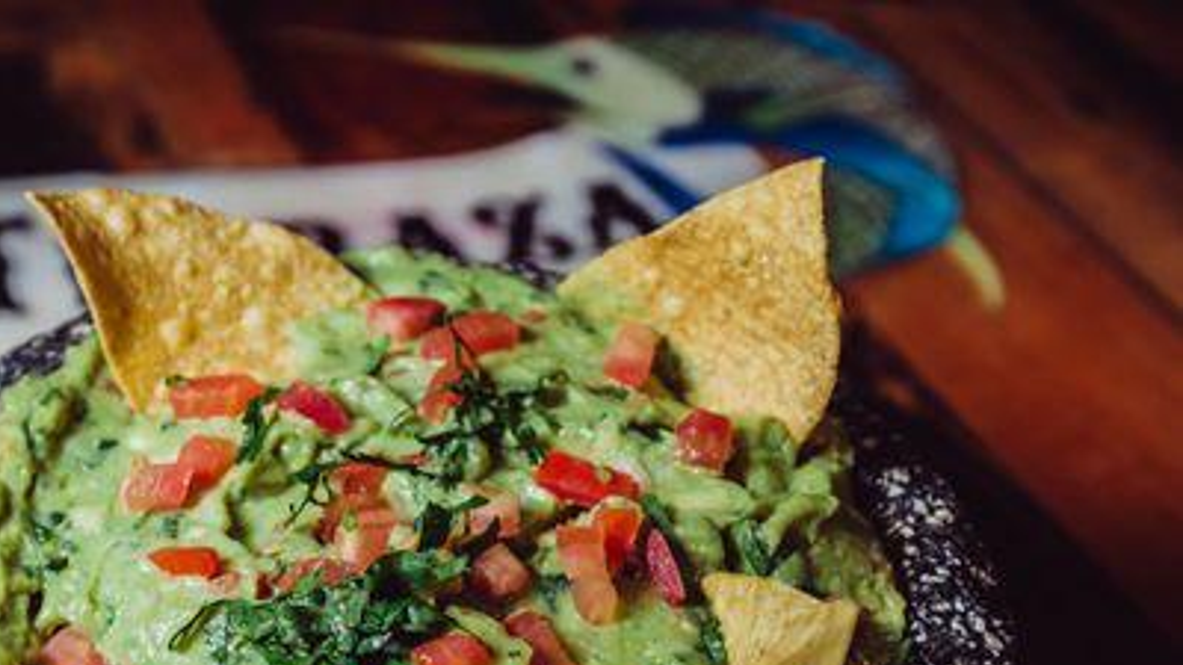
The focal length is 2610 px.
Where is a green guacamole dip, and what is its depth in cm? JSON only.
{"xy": [306, 631], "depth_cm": 42.9}
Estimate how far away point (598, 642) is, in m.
0.440
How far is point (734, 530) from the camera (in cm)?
46.1
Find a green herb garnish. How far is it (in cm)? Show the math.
Location: (338, 631)
Endpoints: (175, 648), (445, 616)
Apparent size = sqrt((445 - 175)^2 + (648 - 616)^2) = 272 px
Actual size ≈ 4.5 cm
Distance = focal length * actual size / apparent size = 2610 * 4.5 / 272 = 43.2 cm
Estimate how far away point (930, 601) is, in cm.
47.4
